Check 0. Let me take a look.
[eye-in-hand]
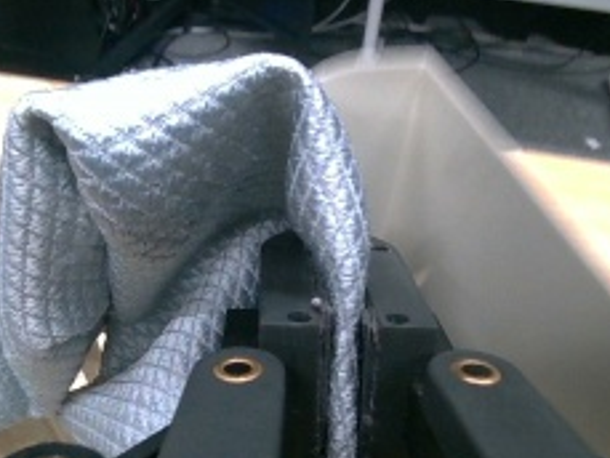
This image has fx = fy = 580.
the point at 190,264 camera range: 0.4ft.
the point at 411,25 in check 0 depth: 6.4ft.
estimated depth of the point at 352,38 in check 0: 5.9ft.
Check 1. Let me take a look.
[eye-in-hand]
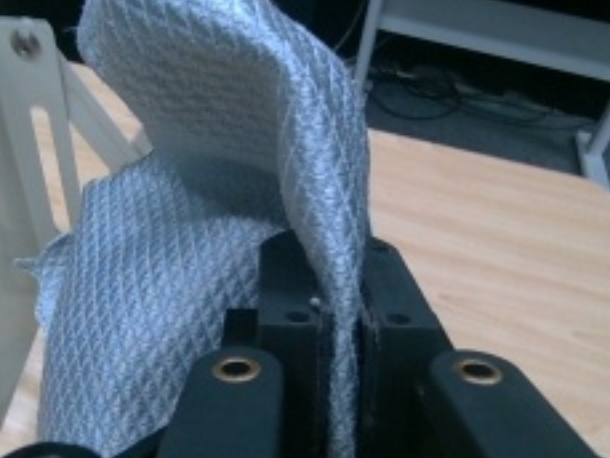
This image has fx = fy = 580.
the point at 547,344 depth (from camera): 1.0ft.
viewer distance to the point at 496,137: 6.0ft.
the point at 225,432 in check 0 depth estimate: 0.2ft.
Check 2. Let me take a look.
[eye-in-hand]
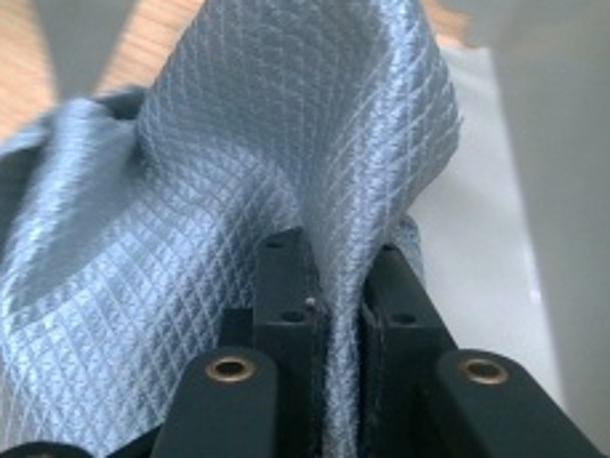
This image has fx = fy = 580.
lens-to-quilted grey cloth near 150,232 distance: 0.3ft.
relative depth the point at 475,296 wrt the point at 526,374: 0.2ft.
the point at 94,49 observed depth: 0.5ft.
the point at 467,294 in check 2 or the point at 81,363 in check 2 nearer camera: The point at 81,363 in check 2.
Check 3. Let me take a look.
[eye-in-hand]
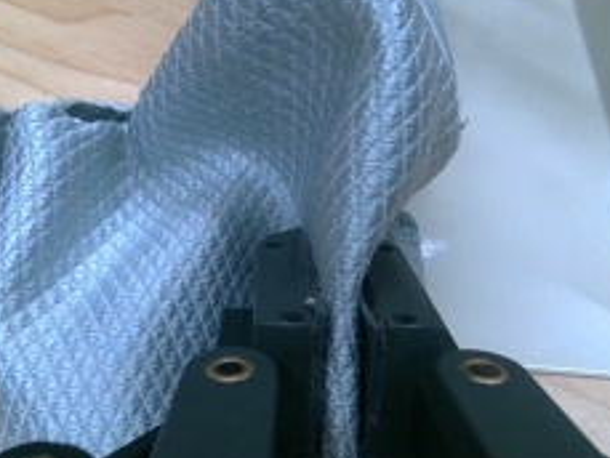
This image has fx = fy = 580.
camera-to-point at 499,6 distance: 0.6ft.
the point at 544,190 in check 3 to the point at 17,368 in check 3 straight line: 0.4ft.
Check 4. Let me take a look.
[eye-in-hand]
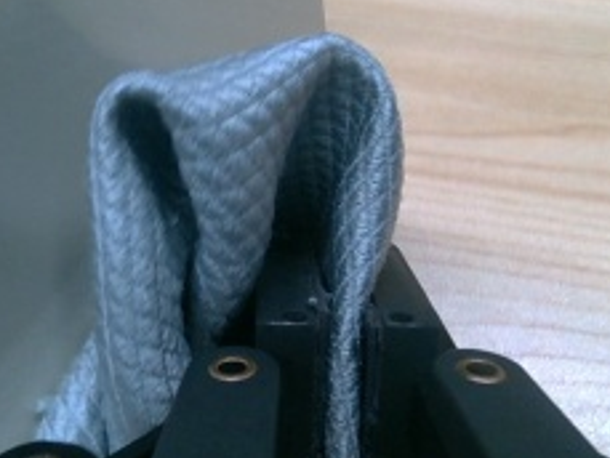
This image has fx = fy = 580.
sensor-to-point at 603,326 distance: 0.4ft.
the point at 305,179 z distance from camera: 0.3ft.
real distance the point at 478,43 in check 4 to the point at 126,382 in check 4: 0.5ft.
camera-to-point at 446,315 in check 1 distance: 1.1ft.
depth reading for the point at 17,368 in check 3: 0.3ft.
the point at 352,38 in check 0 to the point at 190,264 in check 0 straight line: 5.9ft.
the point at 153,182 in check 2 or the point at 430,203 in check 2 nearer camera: The point at 153,182 in check 2.
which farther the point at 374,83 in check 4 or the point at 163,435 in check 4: The point at 374,83 in check 4.
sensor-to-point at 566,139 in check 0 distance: 5.0ft.
